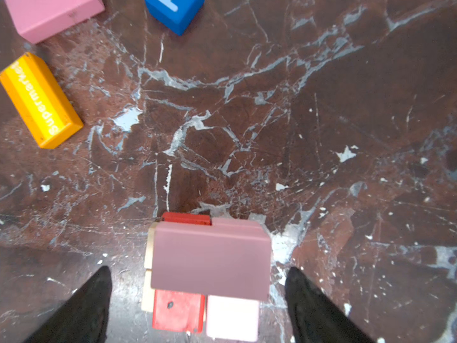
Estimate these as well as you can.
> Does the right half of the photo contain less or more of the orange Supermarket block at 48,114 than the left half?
less
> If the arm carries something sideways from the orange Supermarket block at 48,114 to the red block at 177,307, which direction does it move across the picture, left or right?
right
